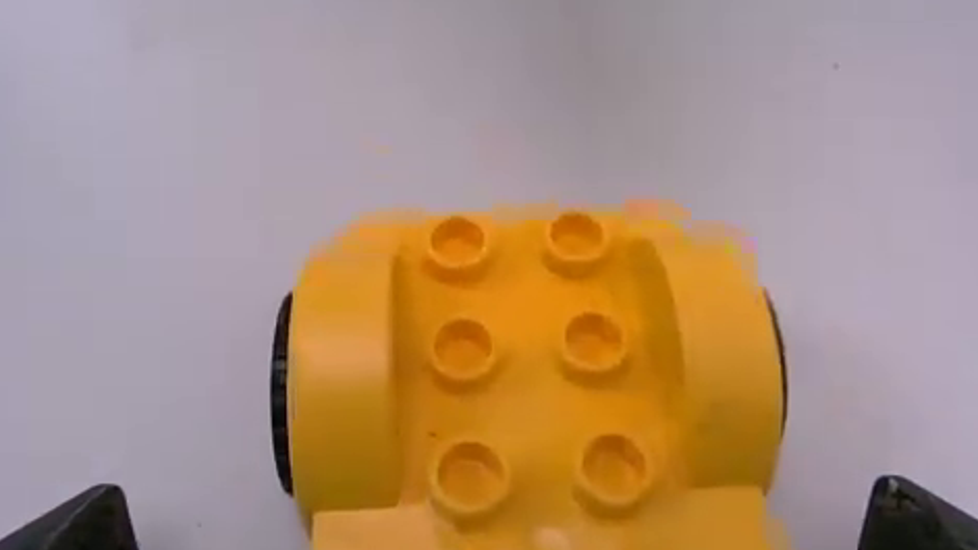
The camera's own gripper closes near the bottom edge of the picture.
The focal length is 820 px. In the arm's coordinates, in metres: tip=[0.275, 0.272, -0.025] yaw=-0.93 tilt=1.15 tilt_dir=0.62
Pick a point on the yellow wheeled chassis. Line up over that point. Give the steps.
Yellow wheeled chassis: at (530, 387)
Where the gripper would land: (500, 528)
Gap right in the picture: about 0.003 m
Gap up in the picture: about 0.014 m
Picture right, in the arm's axes = (cos(yaw), sin(yaw)) = (cos(-0.93), sin(-0.93)) = (0.598, -0.802)
Picture up, in the arm's axes = (-sin(yaw), cos(yaw)) = (0.802, 0.598)
Move = gap right * picture right + gap up * picture up = 0.003 * (0.598, -0.802) + 0.014 * (0.802, 0.598) = (0.013, 0.006) m
New position = tip + move = (0.275, 0.272) + (0.013, 0.006) = (0.288, 0.278) m
Length of the move = sqrt(0.013^2 + 0.006^2) = 0.014 m
Already lined up (within 0.02 m)? 0.014 < 0.02, so yes
